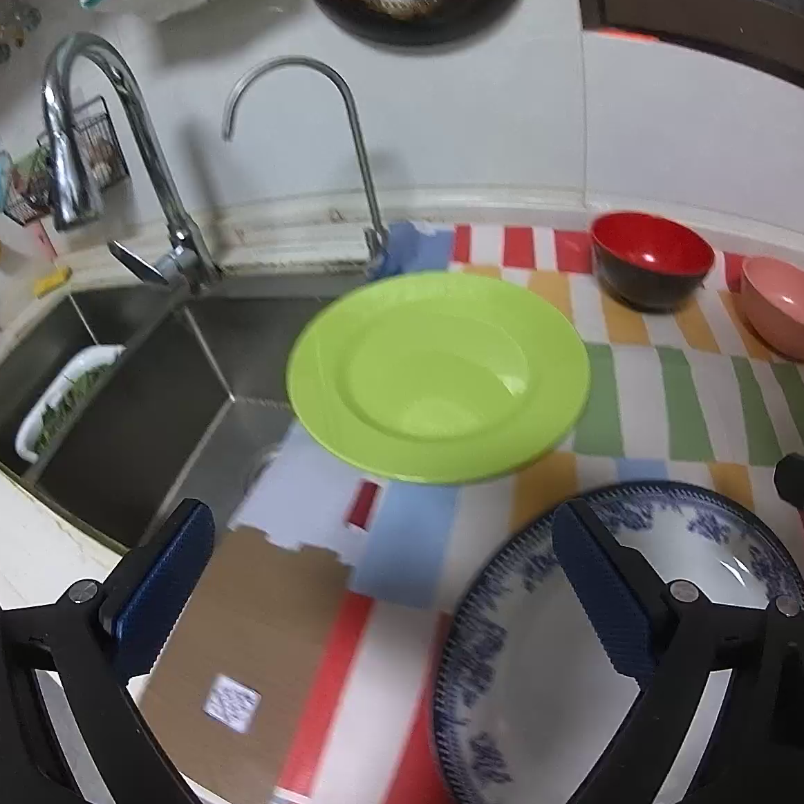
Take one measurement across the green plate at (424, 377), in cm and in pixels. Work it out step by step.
Real size ~ 20.0 cm
Opposite edges: (287, 378), (589, 378)
Size in the image = 589 - 287 = 302 px
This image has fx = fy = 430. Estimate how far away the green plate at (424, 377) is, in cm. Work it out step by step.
Depth = focal length * real size / size in the image = 430 * 20.0 / 302 = 28.5 cm
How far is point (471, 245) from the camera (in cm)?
40.7
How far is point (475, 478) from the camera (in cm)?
21.6
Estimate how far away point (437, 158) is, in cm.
40.5
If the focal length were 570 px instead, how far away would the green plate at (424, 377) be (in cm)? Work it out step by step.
Depth = focal length * real size / size in the image = 570 * 20.0 / 302 = 37.7 cm
